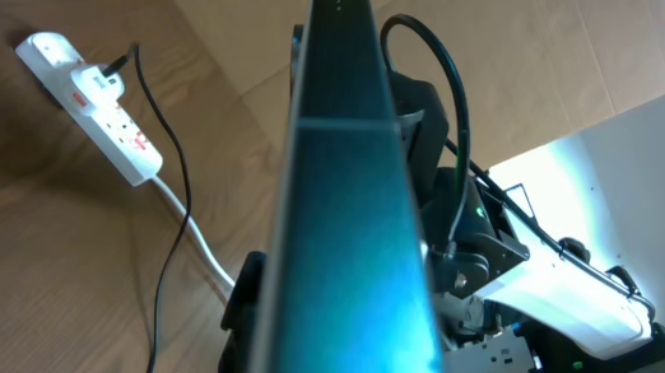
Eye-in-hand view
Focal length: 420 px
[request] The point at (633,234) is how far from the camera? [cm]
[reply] Approx. 366.0 centimetres.
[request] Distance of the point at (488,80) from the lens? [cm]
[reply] Approx. 82.3 centimetres.
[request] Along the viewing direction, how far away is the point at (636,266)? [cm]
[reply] Approx. 375.3 centimetres.
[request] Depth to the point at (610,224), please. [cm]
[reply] Approx. 366.5 centimetres.
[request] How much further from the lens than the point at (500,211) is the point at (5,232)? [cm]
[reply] Approx. 7.3 centimetres.
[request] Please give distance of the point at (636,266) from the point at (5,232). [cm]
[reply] Approx. 460.6 centimetres.
